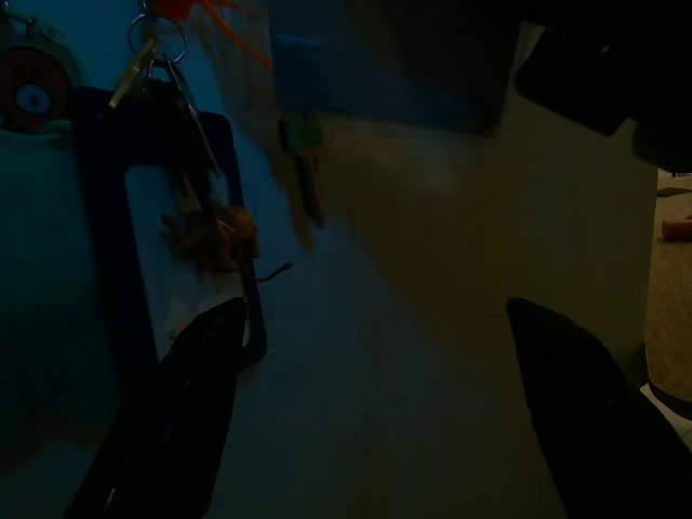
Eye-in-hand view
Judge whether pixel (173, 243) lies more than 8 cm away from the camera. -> Yes
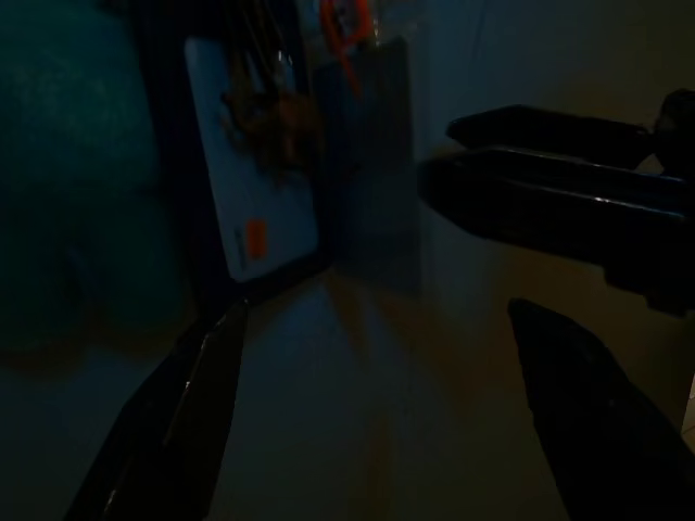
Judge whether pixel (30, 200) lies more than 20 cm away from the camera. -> No
